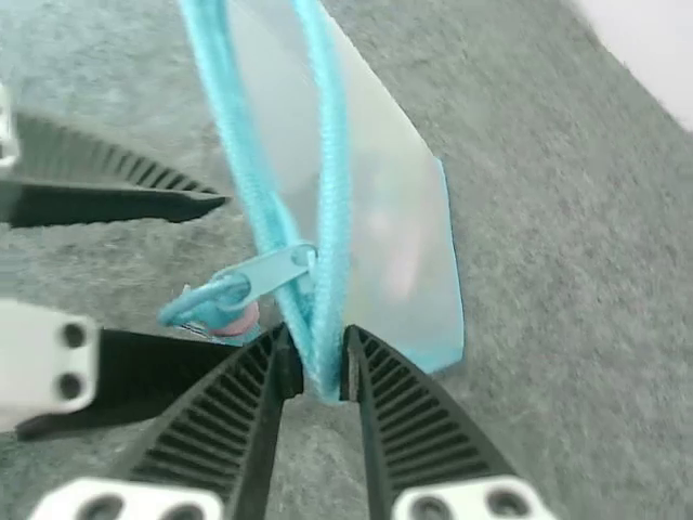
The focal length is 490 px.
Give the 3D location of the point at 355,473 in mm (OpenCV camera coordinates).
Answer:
(8, 120, 269)

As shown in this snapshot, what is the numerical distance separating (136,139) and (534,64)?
297mm

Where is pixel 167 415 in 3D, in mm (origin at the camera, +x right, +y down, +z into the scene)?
(-33, 30, 93)

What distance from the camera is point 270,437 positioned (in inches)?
4.15

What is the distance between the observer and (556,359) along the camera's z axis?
1.026 feet

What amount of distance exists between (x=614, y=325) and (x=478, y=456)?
289mm

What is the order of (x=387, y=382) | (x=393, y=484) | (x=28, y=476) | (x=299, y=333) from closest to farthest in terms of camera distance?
(x=393, y=484) < (x=387, y=382) < (x=299, y=333) < (x=28, y=476)

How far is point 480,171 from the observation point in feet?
1.132

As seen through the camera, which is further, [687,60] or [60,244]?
[687,60]

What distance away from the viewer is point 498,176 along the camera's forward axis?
0.347m

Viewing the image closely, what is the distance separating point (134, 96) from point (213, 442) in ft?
0.920

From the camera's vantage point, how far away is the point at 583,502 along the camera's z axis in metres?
0.289

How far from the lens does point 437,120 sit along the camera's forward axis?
352 millimetres

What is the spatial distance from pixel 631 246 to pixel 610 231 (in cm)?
1.8

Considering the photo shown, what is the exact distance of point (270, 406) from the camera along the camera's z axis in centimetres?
10.9

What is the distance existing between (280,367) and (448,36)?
0.335 m

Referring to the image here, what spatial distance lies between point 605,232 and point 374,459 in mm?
321

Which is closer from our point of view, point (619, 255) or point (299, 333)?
point (299, 333)

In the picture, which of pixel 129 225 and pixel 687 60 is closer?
pixel 129 225

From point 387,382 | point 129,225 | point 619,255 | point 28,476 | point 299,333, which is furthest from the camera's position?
point 619,255

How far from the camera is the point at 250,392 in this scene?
10.8 cm

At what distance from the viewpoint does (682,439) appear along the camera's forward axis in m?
0.313

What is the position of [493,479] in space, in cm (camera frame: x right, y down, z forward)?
(2.4, 3.6, 7.9)
